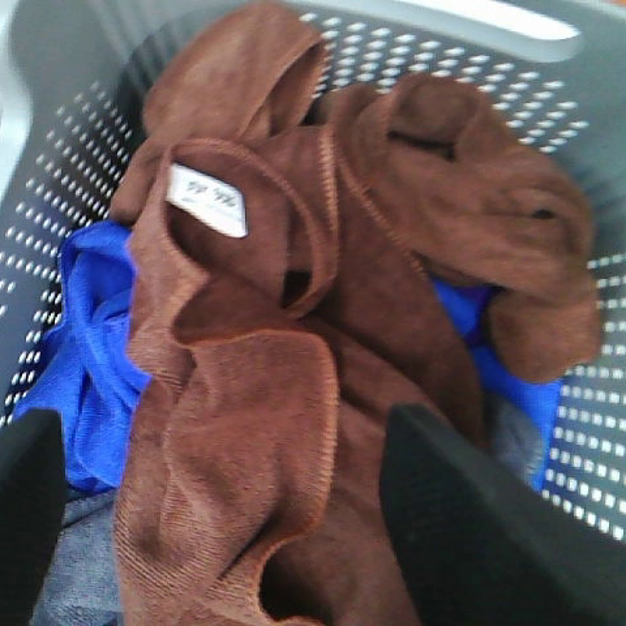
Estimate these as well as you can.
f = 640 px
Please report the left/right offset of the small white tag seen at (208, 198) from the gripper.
Something like 3 mm left.
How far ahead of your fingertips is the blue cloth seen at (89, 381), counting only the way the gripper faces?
Around 161 mm to go.
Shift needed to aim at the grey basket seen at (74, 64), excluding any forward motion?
Just 54 mm left and 63 mm up.
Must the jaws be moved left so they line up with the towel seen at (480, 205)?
No
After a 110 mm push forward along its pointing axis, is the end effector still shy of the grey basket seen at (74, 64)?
Yes
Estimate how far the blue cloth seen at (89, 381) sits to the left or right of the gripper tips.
My estimate is 59 mm left.
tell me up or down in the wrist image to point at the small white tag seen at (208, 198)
Nudge it up.
